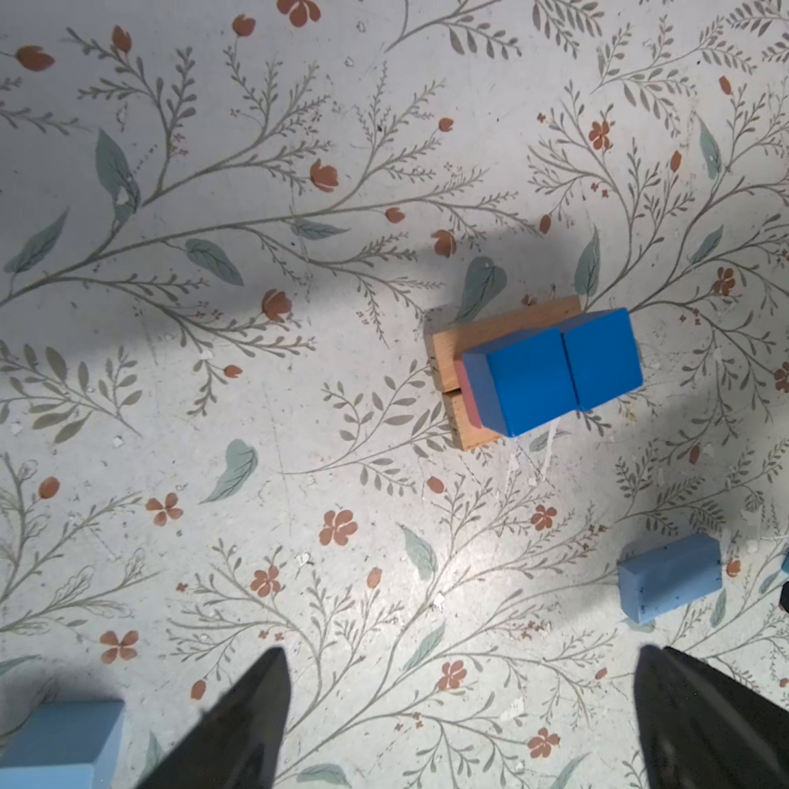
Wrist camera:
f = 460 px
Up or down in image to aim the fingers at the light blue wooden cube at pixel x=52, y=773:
Down
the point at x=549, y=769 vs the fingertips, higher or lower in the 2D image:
Lower
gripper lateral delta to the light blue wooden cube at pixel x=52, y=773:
Left 5.5 inches
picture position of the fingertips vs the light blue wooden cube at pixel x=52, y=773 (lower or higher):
Higher
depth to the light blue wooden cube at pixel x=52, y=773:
6.2 inches
